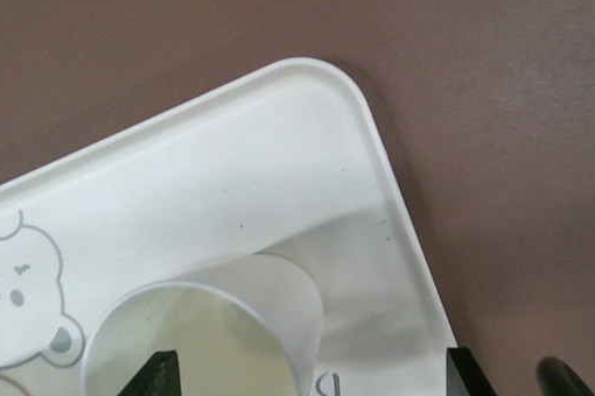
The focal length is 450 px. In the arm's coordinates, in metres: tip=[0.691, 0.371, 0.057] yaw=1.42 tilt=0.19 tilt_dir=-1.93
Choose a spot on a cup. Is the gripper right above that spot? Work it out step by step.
Cup: pixel (198, 366)
Going straight down, the gripper lands at: (312, 355)
Offset right in the picture ≈ -0.058 m
Offset up in the picture ≈ -0.019 m
Picture right, in the arm's axes = (cos(yaw), sin(yaw)) = (cos(1.42), sin(1.42)) = (0.150, 0.989)
Picture up, in the arm's axes = (-sin(yaw), cos(yaw)) = (-0.989, 0.150)
Move = offset right × picture right + offset up × picture up = -0.058 × (0.150, 0.989) + (-0.019) × (-0.989, 0.150) = (0.010, -0.060) m
Target = tip + move = (0.691, 0.371) + (0.010, -0.060) = (0.701, 0.311) m
Distance to move = √(0.010² + (-0.060)²) = 0.061 m
Lined up (within 0.02 m)? 0.061 ≥ 0.02, so no
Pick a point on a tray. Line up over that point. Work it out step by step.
Tray: pixel (315, 142)
Going straight down, the gripper lands at: (312, 355)
Offset right in the picture ≈ -0.011 m
Offset up in the picture ≈ 0.079 m
Picture right, in the arm's axes = (cos(yaw), sin(yaw)) = (cos(1.42), sin(1.42)) = (0.150, 0.989)
Picture up, in the arm's axes = (-sin(yaw), cos(yaw)) = (-0.989, 0.150)
Move = offset right × picture right + offset up × picture up = -0.011 × (0.150, 0.989) + 0.079 × (-0.989, 0.150) = (-0.080, 0.001) m
Target = tip + move = (0.691, 0.371) + (-0.080, 0.001) = (0.611, 0.372) m
Distance to move = √((-0.080)² + 0.001²) = 0.080 m
Lined up before the move (within 0.02 m)? 0.080 ≥ 0.02, so no
